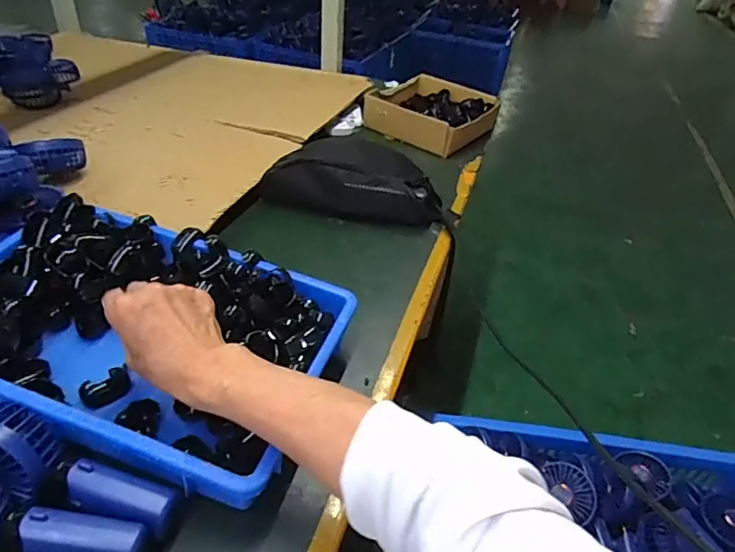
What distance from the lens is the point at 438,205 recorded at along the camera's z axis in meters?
0.792

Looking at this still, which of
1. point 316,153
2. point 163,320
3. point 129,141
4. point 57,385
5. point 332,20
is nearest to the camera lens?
point 163,320

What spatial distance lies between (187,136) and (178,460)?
0.639m

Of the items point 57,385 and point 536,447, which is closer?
point 57,385

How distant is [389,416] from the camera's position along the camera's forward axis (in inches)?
13.48

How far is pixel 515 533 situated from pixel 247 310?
35.4cm

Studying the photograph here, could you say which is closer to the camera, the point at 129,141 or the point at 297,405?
the point at 297,405

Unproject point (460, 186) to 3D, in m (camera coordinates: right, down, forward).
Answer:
(0.162, -0.157, 0.894)

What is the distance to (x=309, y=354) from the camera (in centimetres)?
50.3

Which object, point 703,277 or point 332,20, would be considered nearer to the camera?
point 332,20

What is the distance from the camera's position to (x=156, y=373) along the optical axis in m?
0.394

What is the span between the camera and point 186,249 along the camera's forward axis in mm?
573

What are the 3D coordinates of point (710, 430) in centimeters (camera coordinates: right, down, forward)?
(92.0, 41.3, 137.2)

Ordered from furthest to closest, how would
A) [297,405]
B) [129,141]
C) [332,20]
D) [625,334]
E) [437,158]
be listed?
[625,334], [332,20], [437,158], [129,141], [297,405]

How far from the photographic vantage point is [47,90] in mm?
991

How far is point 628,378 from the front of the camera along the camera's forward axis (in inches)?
59.81

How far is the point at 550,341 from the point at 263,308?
1285 mm

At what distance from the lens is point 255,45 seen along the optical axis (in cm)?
261.3

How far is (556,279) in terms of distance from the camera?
170.6 cm

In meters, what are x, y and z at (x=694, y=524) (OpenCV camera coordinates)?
(0.457, 0.346, 0.714)

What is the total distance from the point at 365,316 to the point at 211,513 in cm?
27.9

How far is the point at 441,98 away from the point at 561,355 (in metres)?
0.888

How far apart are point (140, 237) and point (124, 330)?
8.04 inches
